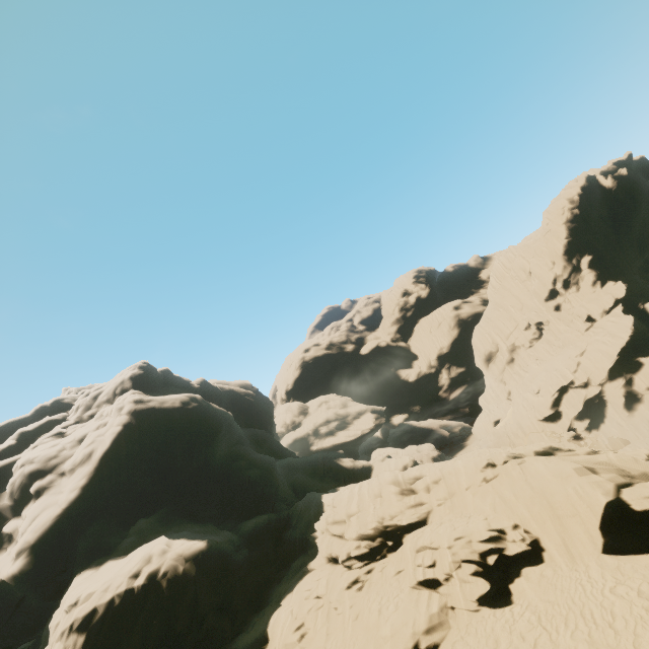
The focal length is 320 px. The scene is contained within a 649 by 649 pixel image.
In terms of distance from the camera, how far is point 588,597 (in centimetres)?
1123

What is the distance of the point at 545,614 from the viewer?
12.0m

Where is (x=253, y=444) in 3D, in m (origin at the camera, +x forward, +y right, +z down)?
(51.44, -11.33, 19.05)

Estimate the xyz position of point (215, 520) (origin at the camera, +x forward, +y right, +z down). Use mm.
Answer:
(30922, -10388, 18698)

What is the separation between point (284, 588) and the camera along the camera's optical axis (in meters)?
22.6

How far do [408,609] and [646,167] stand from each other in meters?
83.9

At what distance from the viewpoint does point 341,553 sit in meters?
20.3

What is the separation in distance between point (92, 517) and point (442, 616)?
93.7ft

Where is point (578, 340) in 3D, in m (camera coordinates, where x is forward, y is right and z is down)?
(51.09, 40.00, 2.47)

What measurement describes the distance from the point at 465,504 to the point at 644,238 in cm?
5967

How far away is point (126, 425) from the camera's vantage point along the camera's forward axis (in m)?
35.3

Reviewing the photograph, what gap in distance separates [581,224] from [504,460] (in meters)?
51.6

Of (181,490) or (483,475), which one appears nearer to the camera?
(483,475)

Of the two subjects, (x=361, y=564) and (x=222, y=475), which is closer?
(x=361, y=564)

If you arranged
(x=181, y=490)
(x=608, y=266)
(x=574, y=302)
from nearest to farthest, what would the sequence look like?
(x=181, y=490)
(x=608, y=266)
(x=574, y=302)

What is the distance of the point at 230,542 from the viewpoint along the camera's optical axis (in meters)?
26.4

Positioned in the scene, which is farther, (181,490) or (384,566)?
(181,490)

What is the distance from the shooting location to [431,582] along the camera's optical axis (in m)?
15.7

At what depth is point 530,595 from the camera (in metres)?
13.1

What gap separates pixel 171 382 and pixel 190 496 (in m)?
29.3

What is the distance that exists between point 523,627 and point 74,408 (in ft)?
184

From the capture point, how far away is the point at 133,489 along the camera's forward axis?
31.7 meters

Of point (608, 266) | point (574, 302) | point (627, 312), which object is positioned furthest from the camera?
point (574, 302)
